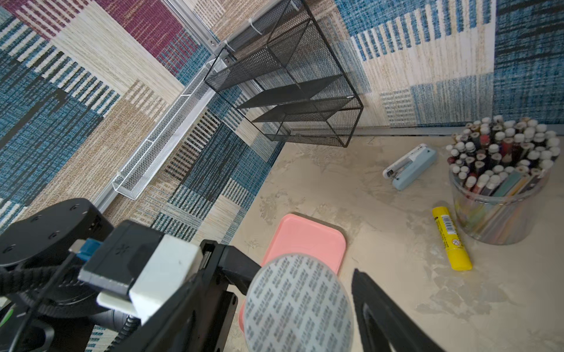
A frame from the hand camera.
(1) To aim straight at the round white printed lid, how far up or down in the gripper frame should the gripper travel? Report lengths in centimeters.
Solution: down 1.3
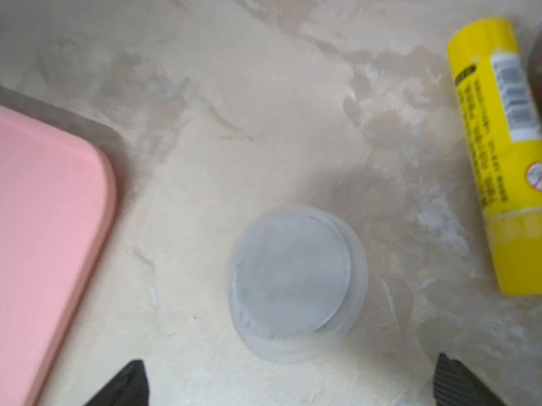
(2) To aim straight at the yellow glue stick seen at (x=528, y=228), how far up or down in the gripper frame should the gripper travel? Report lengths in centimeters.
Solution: up 2.4
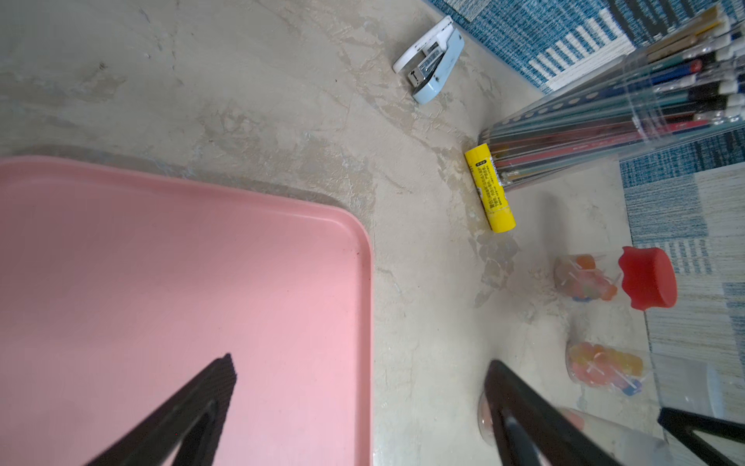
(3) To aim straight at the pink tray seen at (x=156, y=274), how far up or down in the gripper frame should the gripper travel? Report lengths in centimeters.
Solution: up 0.2
